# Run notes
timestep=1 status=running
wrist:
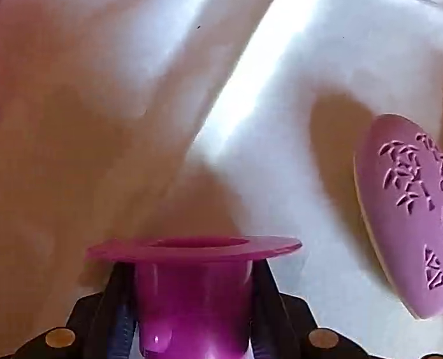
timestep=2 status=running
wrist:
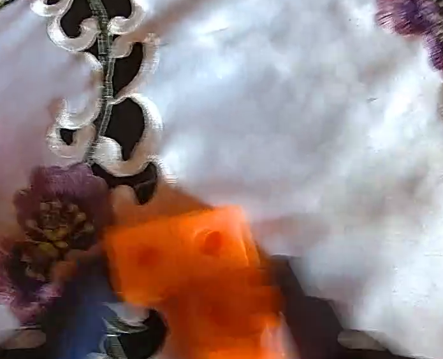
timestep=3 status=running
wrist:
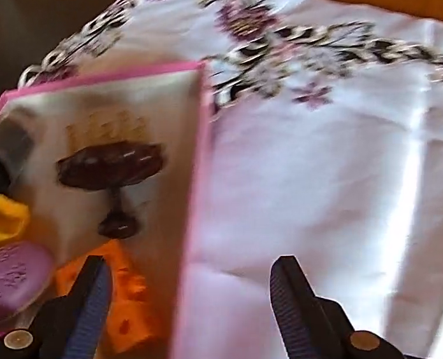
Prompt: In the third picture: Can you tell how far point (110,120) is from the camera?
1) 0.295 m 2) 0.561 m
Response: 1)

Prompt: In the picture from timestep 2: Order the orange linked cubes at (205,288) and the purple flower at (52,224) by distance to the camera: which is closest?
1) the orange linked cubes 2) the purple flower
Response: 1)

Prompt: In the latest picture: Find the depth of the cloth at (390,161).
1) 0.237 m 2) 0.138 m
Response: 1)

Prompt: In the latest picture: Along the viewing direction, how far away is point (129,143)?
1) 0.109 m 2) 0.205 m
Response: 2)

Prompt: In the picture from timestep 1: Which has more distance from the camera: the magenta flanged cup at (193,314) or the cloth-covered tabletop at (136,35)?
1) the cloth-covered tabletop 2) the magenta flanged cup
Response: 1)

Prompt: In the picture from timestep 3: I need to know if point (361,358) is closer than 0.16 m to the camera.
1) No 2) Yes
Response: 2)

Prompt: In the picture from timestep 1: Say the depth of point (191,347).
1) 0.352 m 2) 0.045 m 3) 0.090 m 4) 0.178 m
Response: 3)

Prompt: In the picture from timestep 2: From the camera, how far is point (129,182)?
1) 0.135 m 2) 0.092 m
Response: 1)

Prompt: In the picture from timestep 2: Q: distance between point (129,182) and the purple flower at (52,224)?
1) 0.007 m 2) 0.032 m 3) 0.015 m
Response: 2)

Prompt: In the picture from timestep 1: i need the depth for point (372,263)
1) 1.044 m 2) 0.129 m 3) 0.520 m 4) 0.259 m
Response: 2)

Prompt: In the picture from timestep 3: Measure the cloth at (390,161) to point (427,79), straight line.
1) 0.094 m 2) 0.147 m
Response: 1)

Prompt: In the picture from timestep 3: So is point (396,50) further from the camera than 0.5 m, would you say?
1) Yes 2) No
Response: 2)

